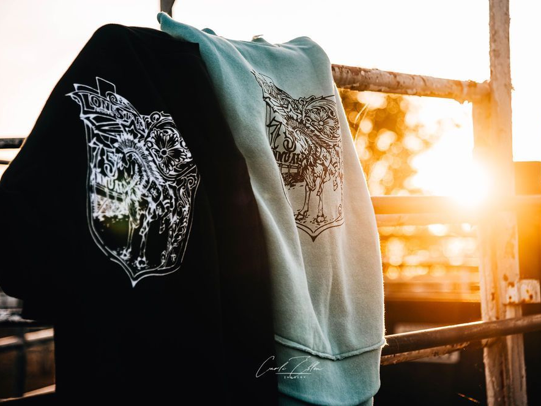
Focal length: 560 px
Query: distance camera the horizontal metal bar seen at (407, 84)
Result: 107.8 centimetres
